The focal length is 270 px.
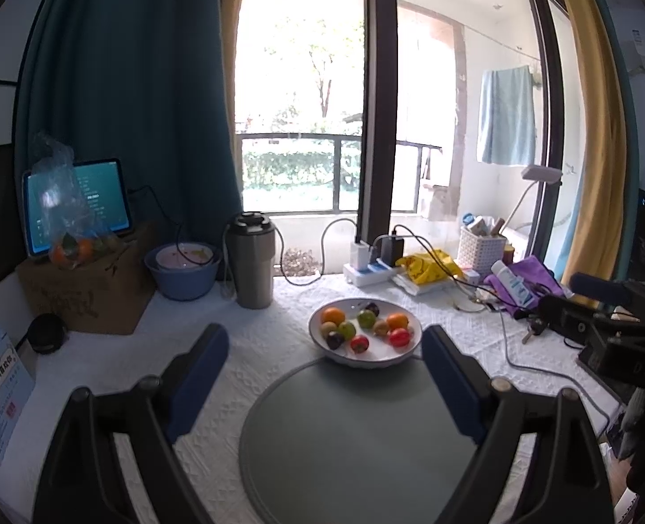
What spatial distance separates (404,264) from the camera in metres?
0.60

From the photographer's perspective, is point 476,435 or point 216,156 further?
point 216,156

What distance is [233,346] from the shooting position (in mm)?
389

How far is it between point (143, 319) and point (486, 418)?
52.4 cm

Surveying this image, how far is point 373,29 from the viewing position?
0.48m

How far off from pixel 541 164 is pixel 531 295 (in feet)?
2.56

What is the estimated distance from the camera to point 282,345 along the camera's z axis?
40.8cm

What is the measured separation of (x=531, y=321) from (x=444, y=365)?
483mm

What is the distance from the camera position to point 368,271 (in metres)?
0.61

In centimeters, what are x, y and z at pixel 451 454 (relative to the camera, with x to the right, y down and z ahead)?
(14.3, 21.5, 21.9)

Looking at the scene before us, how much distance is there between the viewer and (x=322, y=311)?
0.46 m

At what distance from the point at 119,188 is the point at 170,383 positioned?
56.2cm

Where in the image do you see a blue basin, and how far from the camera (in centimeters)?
(184, 274), 44.5 centimeters

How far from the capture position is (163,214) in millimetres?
553

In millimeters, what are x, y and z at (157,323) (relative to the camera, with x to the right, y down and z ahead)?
(-295, 113, 413)

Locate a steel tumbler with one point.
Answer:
(255, 264)

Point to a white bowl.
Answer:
(385, 359)

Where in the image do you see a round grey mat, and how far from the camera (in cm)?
(356, 449), 24.1 cm

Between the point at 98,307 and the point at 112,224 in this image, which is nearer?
the point at 98,307

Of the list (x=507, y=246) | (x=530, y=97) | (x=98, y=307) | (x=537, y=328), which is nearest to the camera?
(x=98, y=307)

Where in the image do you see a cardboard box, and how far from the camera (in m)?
(89, 293), 0.318 m

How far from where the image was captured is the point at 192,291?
0.48 meters
